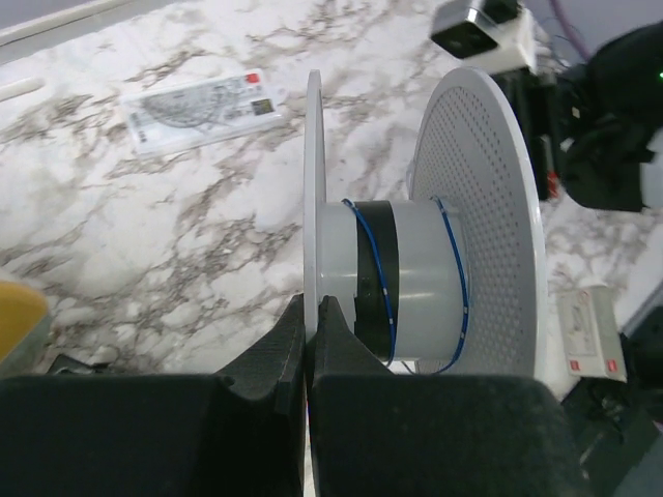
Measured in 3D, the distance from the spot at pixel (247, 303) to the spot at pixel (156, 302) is 9.3 centimetres.
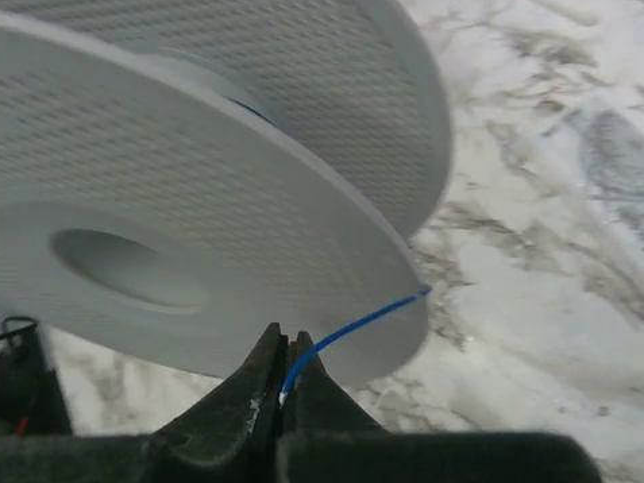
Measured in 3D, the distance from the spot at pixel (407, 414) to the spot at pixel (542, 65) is 34.2 centimetres.
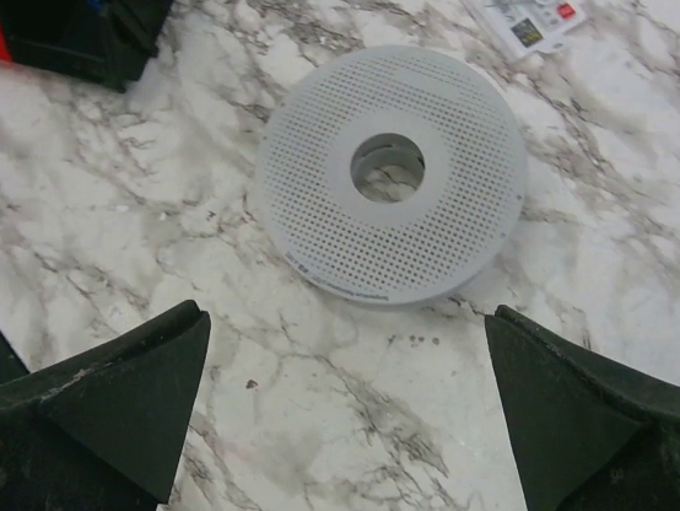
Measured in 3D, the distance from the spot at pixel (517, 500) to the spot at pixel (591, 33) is 40.1 centimetres.
